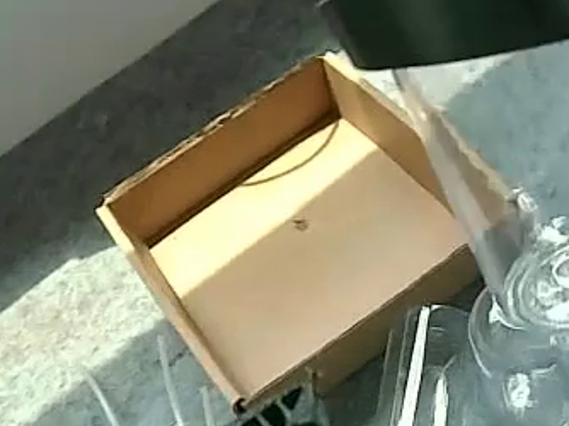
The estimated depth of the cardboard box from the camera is 15.8in.
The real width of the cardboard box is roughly 5.9in.
